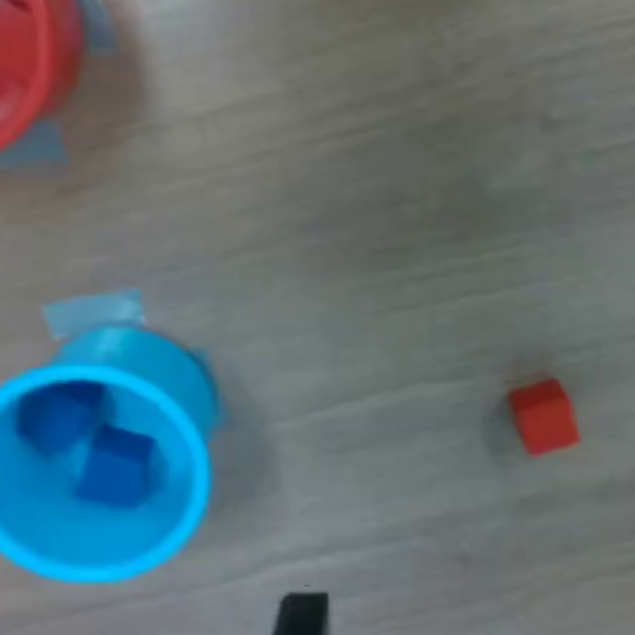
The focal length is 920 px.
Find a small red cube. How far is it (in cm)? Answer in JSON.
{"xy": [544, 420], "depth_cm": 44.0}
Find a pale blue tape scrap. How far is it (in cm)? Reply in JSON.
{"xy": [70, 317], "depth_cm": 43.7}
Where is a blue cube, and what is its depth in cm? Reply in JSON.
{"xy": [117, 466], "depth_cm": 42.7}
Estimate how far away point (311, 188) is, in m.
0.42
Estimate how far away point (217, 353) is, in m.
0.45
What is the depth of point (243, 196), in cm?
42.5
